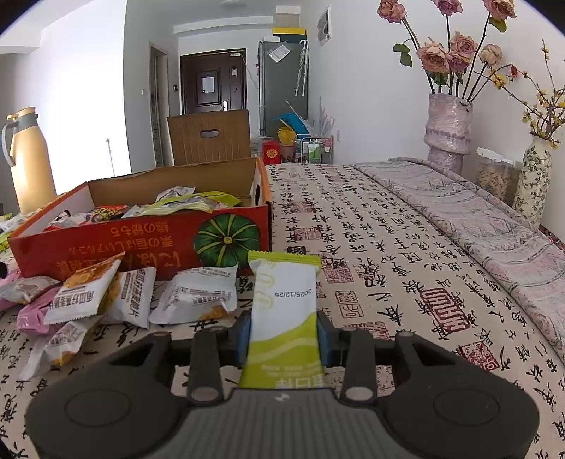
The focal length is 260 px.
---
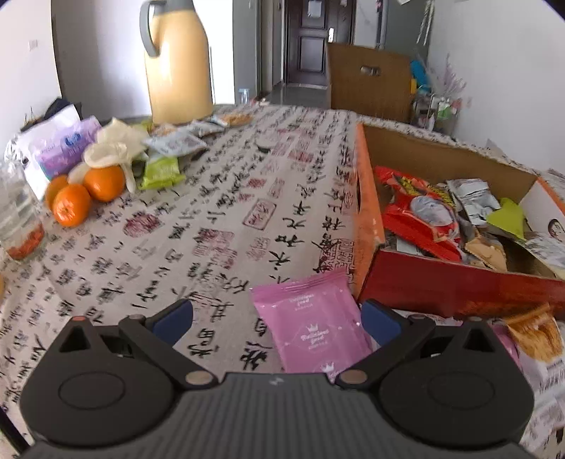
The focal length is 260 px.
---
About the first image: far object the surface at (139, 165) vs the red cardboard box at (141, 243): the surface at (139, 165)
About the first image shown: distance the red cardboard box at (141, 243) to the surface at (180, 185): 22.7 centimetres
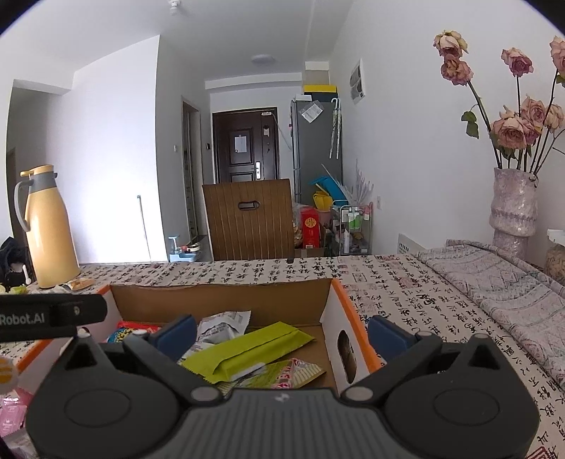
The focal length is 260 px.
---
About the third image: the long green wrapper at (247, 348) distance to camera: 25.4 centimetres
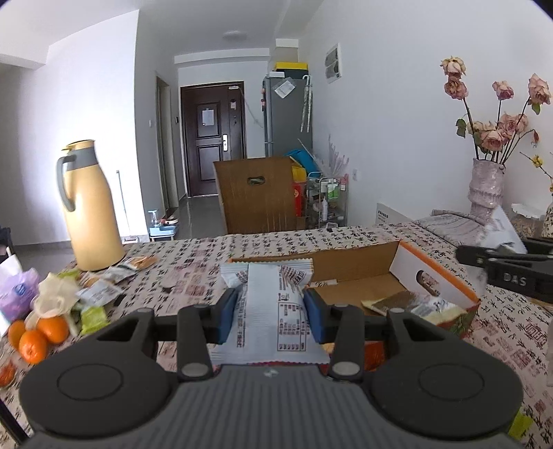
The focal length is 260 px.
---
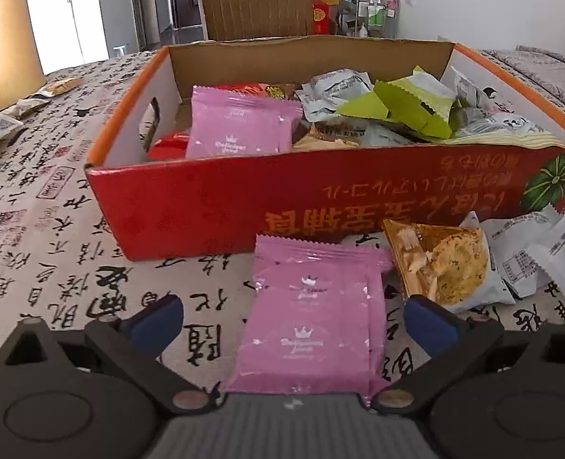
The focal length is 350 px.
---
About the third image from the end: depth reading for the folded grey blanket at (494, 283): 39.9 centimetres
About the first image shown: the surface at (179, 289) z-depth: 19.7 centimetres
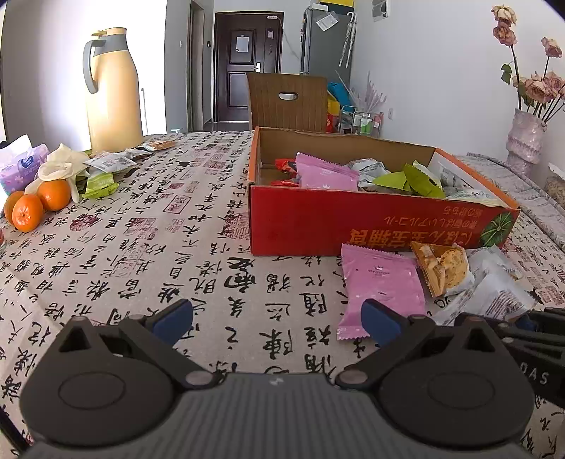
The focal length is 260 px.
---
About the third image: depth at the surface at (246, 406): 5.2 centimetres
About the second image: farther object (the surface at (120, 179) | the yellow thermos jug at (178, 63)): the yellow thermos jug at (178, 63)
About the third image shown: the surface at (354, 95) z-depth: 197.2 centimetres
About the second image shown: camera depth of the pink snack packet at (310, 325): 16.1 centimetres
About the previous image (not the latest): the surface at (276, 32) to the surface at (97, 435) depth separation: 99.0 centimetres
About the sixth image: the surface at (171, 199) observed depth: 32.5 centimetres
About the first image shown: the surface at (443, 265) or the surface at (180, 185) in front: the surface at (443, 265)
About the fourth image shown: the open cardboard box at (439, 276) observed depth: 34.9 centimetres
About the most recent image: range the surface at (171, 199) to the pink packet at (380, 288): 27.2 centimetres
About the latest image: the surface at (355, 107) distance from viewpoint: 228.1 centimetres
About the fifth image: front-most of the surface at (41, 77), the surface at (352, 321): the surface at (352, 321)
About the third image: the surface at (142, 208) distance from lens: 253.6 centimetres
